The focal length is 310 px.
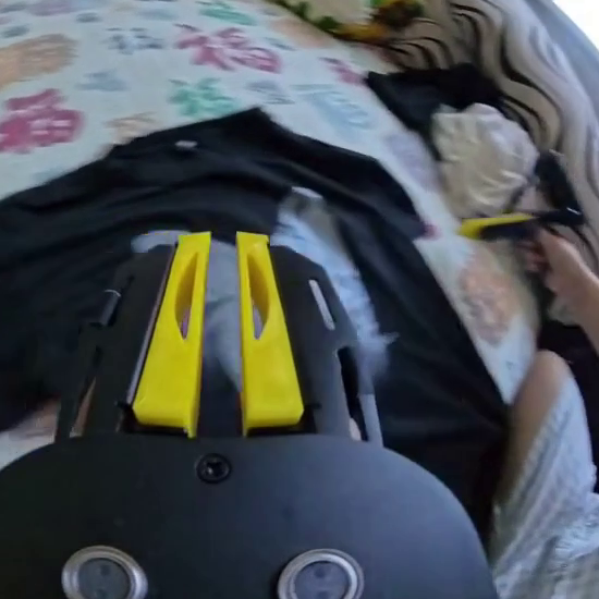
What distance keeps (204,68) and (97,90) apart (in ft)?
0.65

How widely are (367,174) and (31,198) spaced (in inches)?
17.34

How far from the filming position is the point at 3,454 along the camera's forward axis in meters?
0.17

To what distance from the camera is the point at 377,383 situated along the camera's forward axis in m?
0.36

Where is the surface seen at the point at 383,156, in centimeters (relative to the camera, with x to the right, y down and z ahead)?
(17.0, -25.8, 53.3)

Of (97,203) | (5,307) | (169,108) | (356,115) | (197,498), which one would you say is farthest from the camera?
(356,115)

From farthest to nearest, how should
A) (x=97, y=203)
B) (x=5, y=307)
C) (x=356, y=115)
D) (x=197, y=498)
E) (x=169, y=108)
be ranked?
(x=356, y=115), (x=169, y=108), (x=97, y=203), (x=5, y=307), (x=197, y=498)

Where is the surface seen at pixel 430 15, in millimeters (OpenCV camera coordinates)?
(549, -934, 745)

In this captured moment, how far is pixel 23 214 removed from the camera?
0.710ft

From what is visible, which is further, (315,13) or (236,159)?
(315,13)

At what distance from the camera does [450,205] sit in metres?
0.59

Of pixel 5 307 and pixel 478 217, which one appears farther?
pixel 478 217

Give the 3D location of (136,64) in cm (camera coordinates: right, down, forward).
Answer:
(-25.3, -37.9, 34.8)

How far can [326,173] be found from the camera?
1.331ft

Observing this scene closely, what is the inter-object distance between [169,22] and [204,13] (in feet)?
0.41

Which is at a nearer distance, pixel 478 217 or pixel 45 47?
pixel 45 47

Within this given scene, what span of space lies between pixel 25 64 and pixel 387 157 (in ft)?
2.23

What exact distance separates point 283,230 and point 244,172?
87 mm

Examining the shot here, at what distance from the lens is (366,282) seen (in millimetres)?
400

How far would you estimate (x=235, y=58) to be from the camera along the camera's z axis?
0.45 metres

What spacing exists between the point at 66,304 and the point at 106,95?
12.48 inches

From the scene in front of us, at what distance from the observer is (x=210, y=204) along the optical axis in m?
0.32

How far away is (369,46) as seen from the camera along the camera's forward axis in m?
0.81
